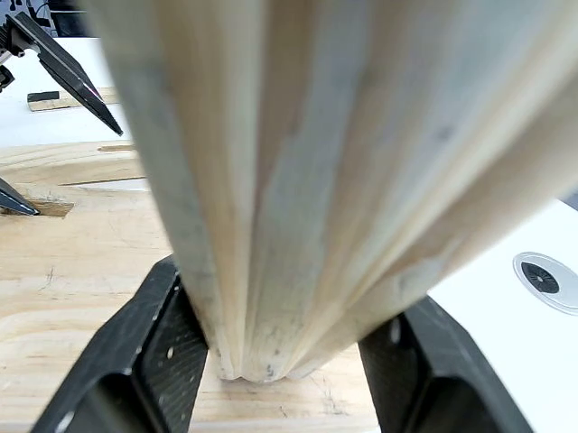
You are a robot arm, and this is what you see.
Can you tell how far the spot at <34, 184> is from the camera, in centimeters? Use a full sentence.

From the lens, the spot at <34, 184> is about 19.9 centimeters away.

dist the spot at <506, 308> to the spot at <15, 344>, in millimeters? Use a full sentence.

The 3D distance between the spot at <506, 308> and the spot at <15, 344> comes to 263 millimeters.

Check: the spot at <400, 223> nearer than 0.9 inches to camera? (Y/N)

N

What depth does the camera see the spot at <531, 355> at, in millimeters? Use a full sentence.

The spot at <531, 355> lies at roughly 157 millimeters from the camera.

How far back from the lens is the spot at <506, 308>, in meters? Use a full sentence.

Looking through the camera, the spot at <506, 308> is about 0.178 meters away.

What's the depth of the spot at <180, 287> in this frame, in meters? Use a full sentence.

The estimated depth of the spot at <180, 287> from the camera is 0.064 meters.

